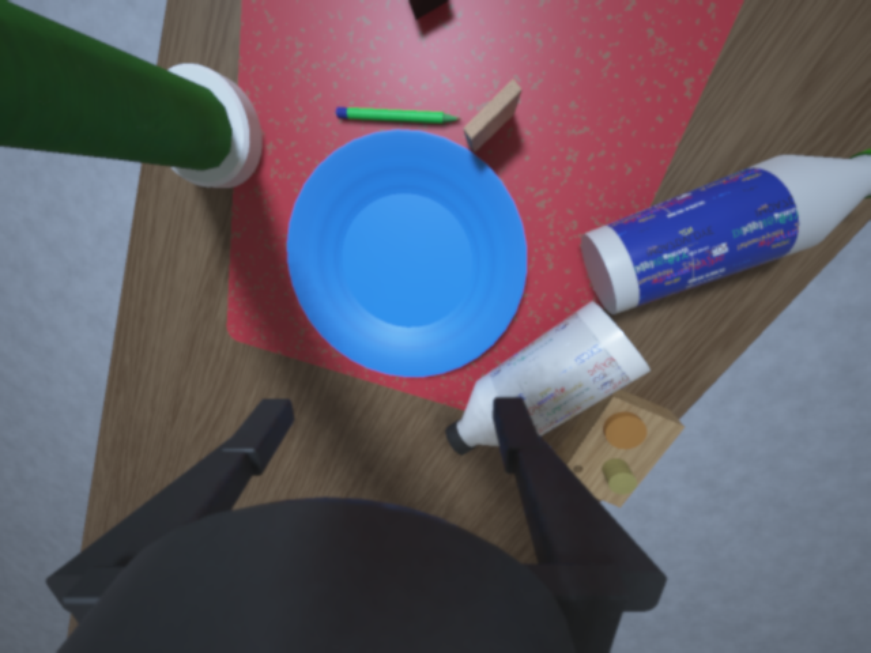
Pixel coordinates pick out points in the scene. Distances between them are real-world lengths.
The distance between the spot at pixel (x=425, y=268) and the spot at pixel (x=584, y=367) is 6 inches.
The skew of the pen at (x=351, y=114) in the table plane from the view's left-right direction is 4 degrees.
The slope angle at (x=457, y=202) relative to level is 21 degrees.
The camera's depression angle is 70 degrees.
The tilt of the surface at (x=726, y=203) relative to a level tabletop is 41 degrees.
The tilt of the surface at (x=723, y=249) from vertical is 82 degrees.
